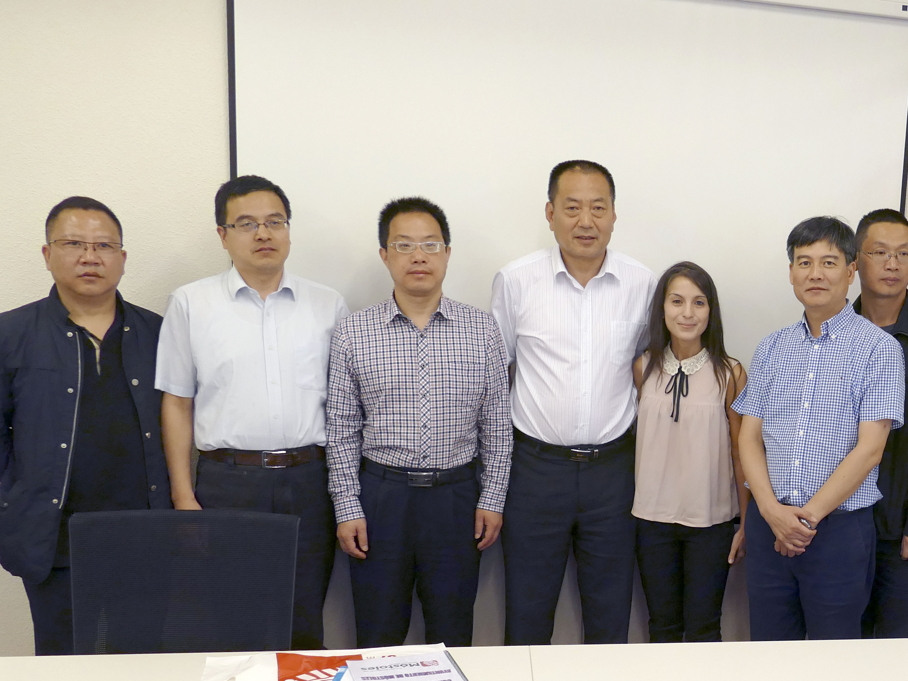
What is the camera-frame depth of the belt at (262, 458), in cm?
214.0
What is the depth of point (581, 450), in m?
2.110
